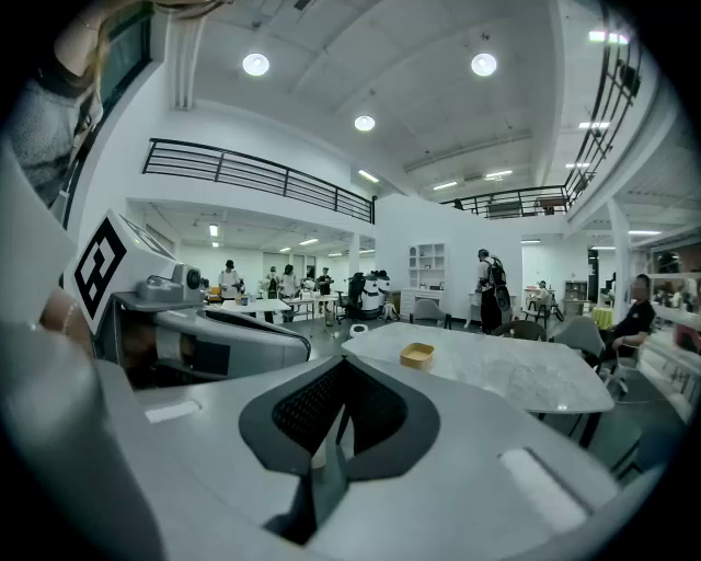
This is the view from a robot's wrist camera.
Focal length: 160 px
Q1. please estimate depth for the spot at pixel (x=269, y=187)
Tell me briefly.
A1. It's roughly 10.5 feet from the lens.

Q2. The spot at pixel (x=441, y=235) and the spot at pixel (x=362, y=218): which is further from the camera? Tell me briefly.
A2. It's the spot at pixel (x=362, y=218).

Q3. between the spot at pixel (x=399, y=180) and the spot at pixel (x=455, y=355) which is further from camera
Tell me briefly.
A3. The spot at pixel (x=399, y=180) is the more distant one.

Q4. More than 4 feet between the camera and the spot at pixel (x=256, y=170)?
A4. yes

Q5. Estimate the camera's range to the spot at pixel (x=456, y=254). Tell me briefly.
A5. 10.9 feet, roughly.

Q6. How far is it from the spot at pixel (x=455, y=355) over to the spot at pixel (x=456, y=254)? Tell me briefly.
A6. About 11.3 feet.

